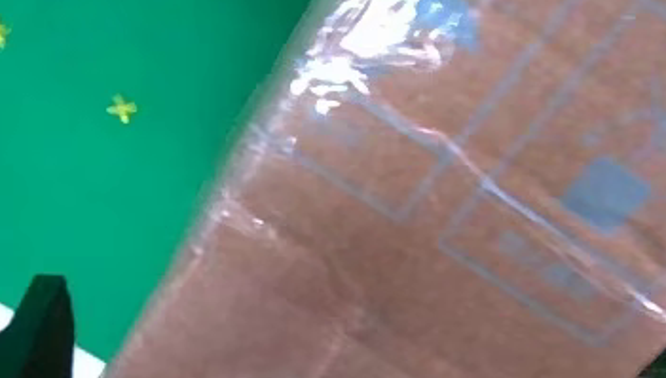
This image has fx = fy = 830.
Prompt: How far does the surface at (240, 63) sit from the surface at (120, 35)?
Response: approximately 0.05 m

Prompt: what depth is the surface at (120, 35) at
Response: approximately 0.34 m

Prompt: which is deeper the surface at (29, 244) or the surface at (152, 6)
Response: the surface at (29, 244)

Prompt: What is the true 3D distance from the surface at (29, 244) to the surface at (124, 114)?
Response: approximately 0.09 m

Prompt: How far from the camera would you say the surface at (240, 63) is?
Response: approximately 0.34 m

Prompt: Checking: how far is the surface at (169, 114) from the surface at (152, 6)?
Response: approximately 0.05 m

